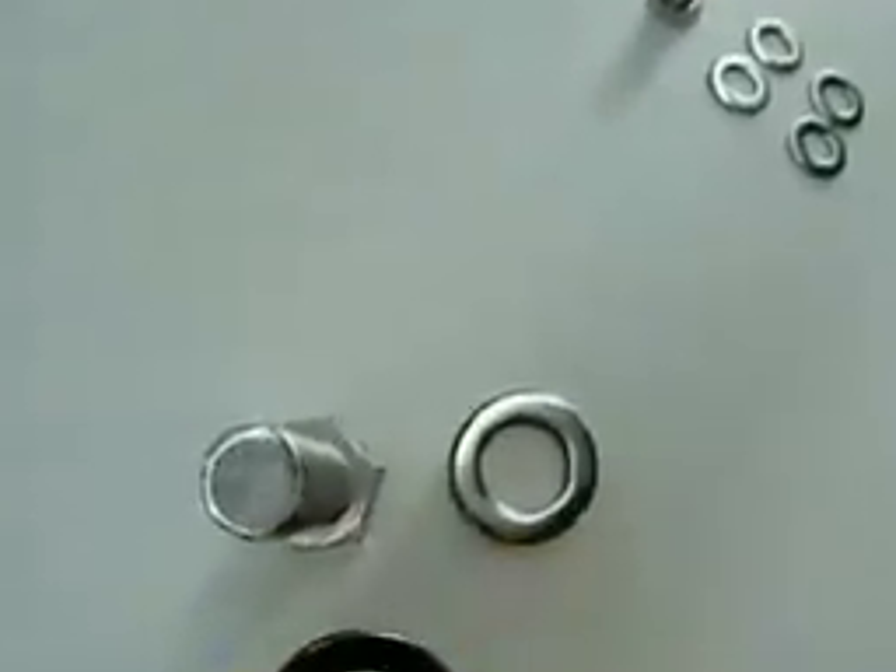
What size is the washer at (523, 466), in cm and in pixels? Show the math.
Actual size ≈ 3.6 cm
Edge pixels: (523, 393), (523, 544)
Size in the image = 544 − 393 = 151 px
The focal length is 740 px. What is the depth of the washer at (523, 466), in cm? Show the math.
Depth = focal length × actual size ÷ size in the image = 740 × 3.6 ÷ 151 = 17.6 cm
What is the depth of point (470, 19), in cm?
19.5
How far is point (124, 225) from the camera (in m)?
0.20
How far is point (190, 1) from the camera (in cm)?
20.6
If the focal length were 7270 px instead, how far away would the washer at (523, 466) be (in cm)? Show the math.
Depth = focal length × actual size ÷ size in the image = 7270 × 3.6 ÷ 151 = 173.3 cm
